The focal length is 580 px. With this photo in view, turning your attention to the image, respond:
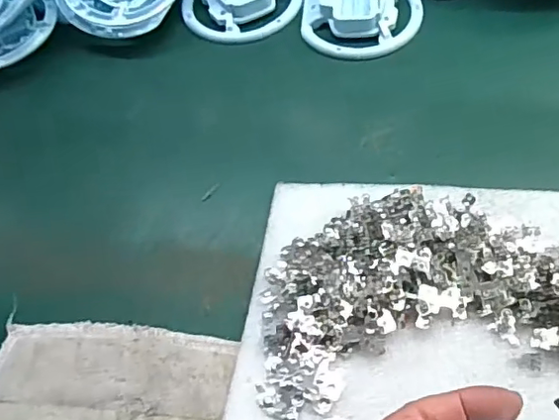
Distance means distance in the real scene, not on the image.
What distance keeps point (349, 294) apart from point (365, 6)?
249 millimetres

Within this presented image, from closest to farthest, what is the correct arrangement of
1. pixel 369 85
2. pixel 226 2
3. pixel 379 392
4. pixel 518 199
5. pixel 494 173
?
pixel 379 392
pixel 518 199
pixel 494 173
pixel 369 85
pixel 226 2

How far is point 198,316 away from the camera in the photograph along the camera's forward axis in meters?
0.359

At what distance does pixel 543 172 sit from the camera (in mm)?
388

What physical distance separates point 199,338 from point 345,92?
0.206 m

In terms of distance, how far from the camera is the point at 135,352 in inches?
13.89

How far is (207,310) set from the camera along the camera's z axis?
359 mm

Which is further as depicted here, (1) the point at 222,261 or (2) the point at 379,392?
(1) the point at 222,261

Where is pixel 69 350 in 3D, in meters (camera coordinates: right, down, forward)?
(-0.120, 0.080, 0.364)

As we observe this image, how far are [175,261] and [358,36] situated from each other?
0.741ft

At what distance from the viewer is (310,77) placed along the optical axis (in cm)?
44.2

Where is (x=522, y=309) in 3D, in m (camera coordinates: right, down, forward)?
(0.137, 0.056, 0.313)

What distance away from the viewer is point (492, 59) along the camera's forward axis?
0.432 m

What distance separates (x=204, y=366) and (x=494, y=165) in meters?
0.232

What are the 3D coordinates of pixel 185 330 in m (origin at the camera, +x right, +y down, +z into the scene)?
(-0.053, 0.069, 0.356)

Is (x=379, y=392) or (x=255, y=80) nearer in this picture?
(x=379, y=392)

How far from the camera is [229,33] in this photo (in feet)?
1.594

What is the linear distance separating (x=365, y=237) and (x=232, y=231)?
0.091m

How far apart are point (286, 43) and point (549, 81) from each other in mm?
212

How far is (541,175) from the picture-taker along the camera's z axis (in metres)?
0.387

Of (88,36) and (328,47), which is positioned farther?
(88,36)

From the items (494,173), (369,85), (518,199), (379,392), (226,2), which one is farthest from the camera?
(226,2)

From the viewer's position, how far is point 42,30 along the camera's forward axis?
50.4 centimetres
